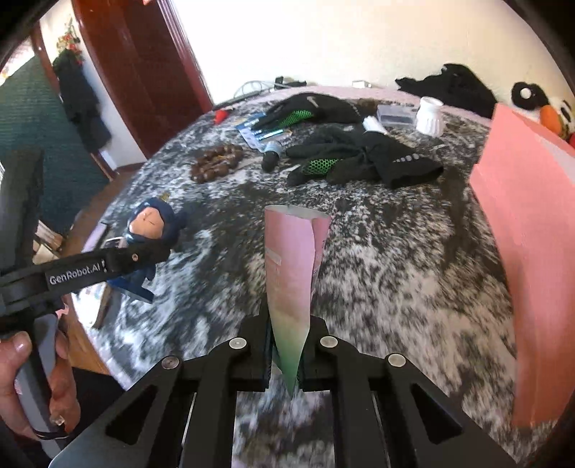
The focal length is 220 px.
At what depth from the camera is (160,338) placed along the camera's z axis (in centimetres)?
18.4

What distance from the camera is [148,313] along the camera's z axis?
20.3 centimetres

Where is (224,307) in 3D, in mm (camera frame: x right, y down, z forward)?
(-54, 57, 192)

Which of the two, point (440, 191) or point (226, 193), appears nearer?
point (440, 191)

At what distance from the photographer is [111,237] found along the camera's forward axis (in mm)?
310

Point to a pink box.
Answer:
[528,230]

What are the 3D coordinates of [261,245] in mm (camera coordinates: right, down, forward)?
(-21, 1, 222)

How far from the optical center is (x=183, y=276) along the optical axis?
22.1 centimetres

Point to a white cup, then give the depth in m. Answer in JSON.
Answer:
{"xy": [429, 115], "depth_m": 0.262}

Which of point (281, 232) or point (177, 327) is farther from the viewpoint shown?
point (177, 327)

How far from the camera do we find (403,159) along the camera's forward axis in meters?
0.218

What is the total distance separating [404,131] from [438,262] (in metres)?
0.253

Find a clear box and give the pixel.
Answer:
[395,115]

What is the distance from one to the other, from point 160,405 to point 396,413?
6.7 centimetres

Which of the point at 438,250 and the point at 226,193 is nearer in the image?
the point at 438,250

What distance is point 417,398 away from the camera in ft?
0.154

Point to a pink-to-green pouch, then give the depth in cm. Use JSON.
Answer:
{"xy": [291, 266], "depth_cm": 7.2}

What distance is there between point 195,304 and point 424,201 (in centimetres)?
26.7

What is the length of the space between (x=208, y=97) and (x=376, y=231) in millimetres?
965

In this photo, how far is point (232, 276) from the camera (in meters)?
0.210

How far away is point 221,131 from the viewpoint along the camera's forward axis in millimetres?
431
